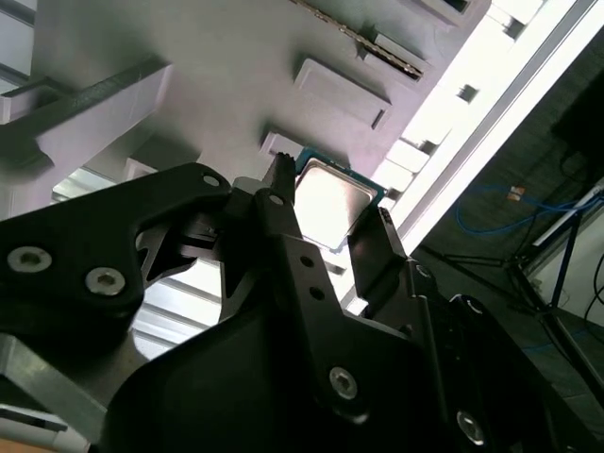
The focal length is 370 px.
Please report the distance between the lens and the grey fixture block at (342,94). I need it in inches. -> Around 8.4 in.
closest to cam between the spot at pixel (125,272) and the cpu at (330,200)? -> The spot at pixel (125,272) is closest.
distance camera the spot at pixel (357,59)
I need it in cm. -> It's 21.1 cm away.
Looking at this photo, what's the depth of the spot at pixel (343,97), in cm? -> Around 21.4 cm.
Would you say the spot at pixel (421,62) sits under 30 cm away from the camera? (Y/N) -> Y
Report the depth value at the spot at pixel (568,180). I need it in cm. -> 114.8 cm from the camera.
